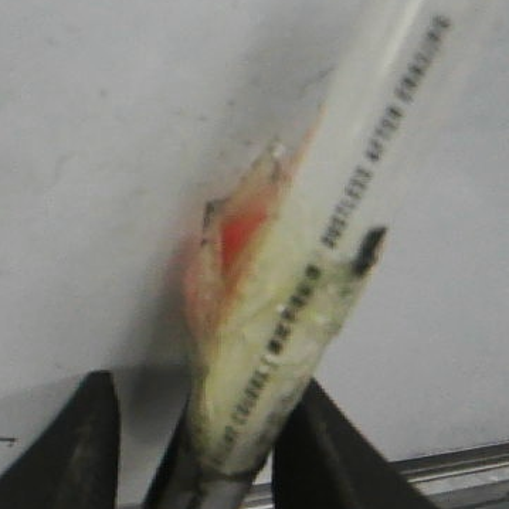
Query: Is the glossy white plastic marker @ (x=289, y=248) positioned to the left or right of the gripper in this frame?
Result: right
